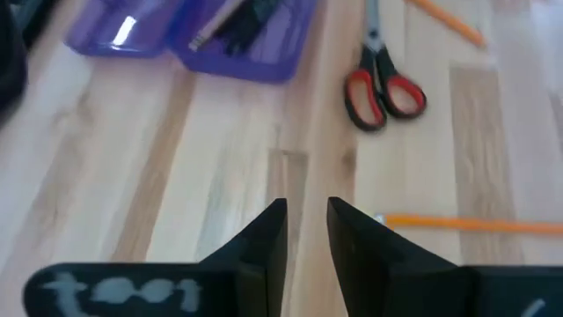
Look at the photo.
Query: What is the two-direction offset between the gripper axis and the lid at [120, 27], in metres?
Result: To center the lid at [120, 27] on the tool axis, the gripper moves 0.213 m to the left and 0.092 m up.
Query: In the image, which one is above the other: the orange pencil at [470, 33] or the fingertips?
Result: The orange pencil at [470, 33] appears above the fingertips in the image.
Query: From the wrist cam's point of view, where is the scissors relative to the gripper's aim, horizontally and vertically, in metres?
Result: 0.102 m to the right and 0.018 m up, roughly.
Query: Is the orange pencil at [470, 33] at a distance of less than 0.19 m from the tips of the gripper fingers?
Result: no
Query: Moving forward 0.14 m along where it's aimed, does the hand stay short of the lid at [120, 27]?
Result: yes
